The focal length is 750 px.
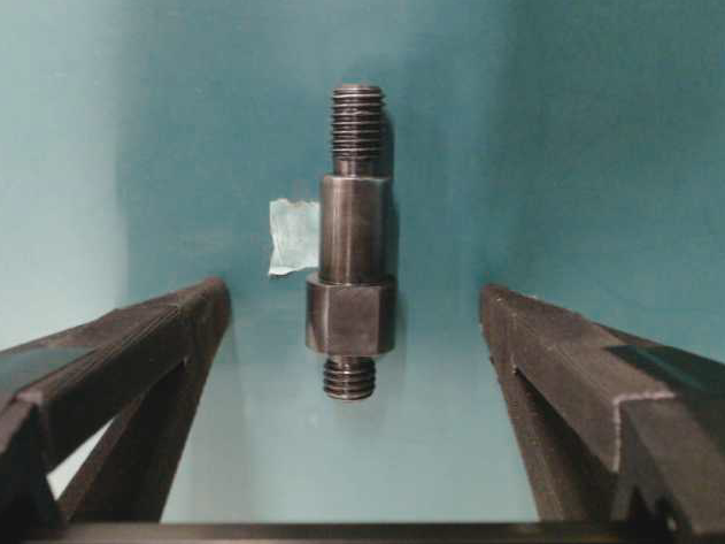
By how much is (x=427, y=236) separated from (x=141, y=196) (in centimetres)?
6.4

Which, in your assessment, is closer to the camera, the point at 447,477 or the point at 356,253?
the point at 356,253

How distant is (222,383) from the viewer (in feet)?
0.58

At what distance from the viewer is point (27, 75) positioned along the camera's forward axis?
156 mm

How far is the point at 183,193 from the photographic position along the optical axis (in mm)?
164

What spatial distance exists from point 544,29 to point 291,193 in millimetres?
65

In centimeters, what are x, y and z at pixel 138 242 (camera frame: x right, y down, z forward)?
(-5.0, -0.7, 16.6)

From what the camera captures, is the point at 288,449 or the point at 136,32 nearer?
the point at 136,32

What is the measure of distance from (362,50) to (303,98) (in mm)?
16

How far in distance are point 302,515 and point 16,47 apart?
0.13 meters

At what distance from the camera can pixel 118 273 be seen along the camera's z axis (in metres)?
0.17

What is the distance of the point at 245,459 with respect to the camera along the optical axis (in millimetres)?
182

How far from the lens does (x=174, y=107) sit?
0.523 ft

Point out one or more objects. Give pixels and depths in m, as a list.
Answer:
- dark grey stepped metal shaft (352, 243): 0.158 m

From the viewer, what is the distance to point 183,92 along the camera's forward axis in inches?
6.25

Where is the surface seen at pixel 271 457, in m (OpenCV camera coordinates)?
(-0.022, 0.045, 0.183)

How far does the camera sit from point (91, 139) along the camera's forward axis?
0.16 m
